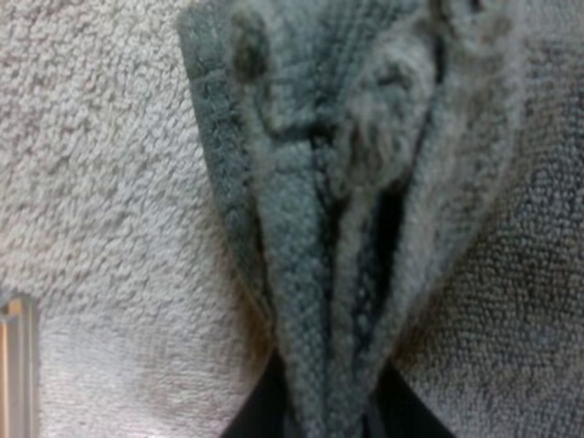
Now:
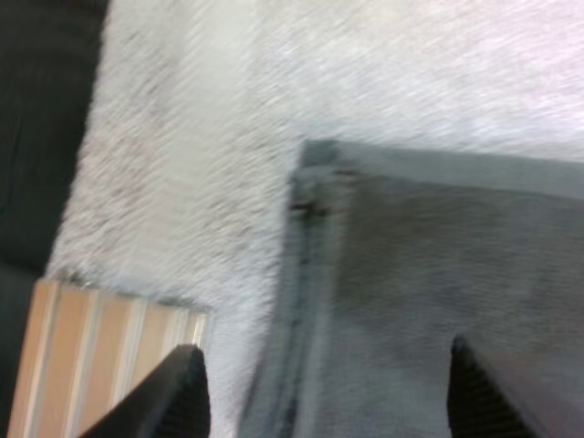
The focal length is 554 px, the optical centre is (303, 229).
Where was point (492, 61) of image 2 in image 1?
out of view
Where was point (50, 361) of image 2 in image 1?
out of view
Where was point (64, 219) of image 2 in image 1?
out of view
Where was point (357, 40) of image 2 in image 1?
out of view
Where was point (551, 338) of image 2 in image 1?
out of view
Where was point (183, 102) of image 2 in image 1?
out of view
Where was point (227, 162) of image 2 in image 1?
[6, 42]
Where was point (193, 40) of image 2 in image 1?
out of view
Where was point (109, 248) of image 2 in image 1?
out of view
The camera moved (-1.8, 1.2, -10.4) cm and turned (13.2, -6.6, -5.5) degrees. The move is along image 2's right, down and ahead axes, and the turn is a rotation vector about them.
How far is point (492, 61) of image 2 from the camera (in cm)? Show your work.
In image 1: out of view, so can't triangulate
Estimated depth ~ 23.8 cm
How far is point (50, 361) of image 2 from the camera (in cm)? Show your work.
In image 1: out of view, so can't triangulate
Estimated depth ~ 26.1 cm
